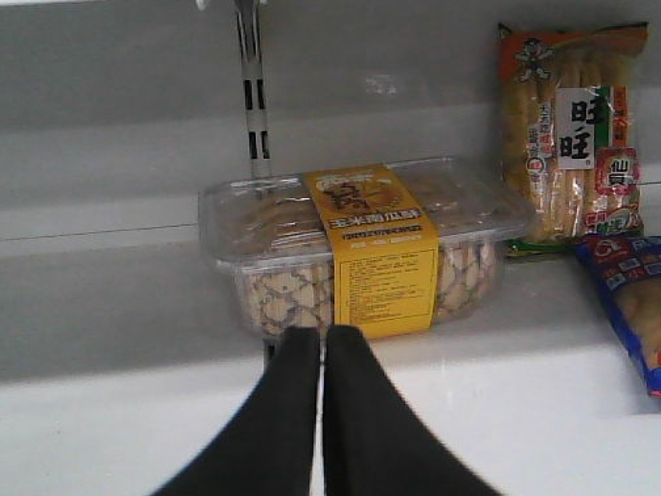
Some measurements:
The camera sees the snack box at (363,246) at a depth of 0.43 meters.
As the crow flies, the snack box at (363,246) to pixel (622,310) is 0.19 meters.
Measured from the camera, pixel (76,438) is 0.42 meters away.
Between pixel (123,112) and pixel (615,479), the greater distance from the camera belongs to pixel (123,112).
